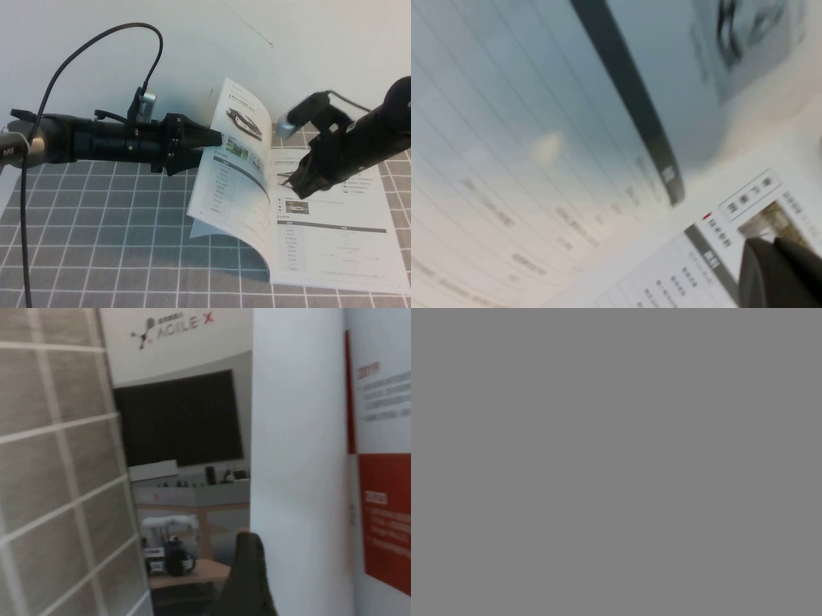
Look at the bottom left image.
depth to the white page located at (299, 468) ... 12.9 centimetres
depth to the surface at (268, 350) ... 12.9 centimetres
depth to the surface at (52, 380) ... 22.6 centimetres
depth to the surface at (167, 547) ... 30.3 centimetres
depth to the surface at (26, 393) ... 20.7 centimetres
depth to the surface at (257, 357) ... 12.9 centimetres
